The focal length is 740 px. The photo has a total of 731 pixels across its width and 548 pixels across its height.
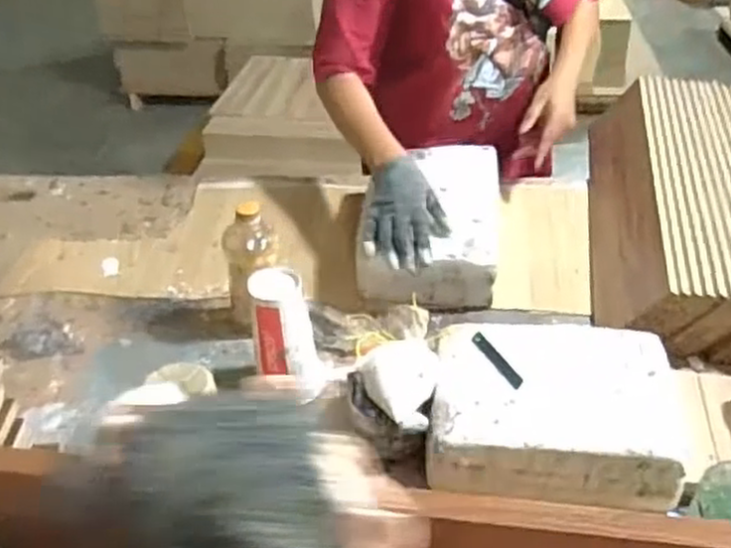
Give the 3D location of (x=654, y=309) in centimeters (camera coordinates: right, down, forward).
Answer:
(36.8, 4.5, 94.1)

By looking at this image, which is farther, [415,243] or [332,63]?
[332,63]

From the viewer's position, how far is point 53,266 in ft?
3.719

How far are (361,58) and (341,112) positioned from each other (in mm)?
103

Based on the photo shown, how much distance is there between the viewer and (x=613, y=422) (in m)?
0.768

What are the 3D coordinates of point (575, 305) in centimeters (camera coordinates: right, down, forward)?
(30.5, 4.5, 107.2)

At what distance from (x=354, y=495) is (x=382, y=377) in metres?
0.531

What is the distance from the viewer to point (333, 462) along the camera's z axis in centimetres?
29.4

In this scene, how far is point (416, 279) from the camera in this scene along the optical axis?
1.011 m

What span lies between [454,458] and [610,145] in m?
0.734

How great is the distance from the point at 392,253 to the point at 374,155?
0.637 feet

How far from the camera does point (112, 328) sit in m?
1.035

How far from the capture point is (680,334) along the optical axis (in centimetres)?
94.2

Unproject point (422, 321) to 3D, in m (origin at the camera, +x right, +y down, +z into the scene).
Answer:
(0.068, 0.056, 0.883)

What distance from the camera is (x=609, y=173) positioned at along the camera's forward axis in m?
1.226

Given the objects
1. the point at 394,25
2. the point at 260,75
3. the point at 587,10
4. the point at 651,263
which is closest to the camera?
the point at 651,263

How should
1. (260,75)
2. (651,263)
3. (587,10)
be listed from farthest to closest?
(260,75) → (587,10) → (651,263)

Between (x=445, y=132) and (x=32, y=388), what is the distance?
2.529 ft

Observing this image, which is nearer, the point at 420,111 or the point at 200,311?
the point at 200,311

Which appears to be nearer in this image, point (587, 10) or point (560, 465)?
point (560, 465)

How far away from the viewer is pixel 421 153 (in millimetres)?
1179

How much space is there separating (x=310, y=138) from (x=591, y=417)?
5.441ft

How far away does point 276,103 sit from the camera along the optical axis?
2455 mm
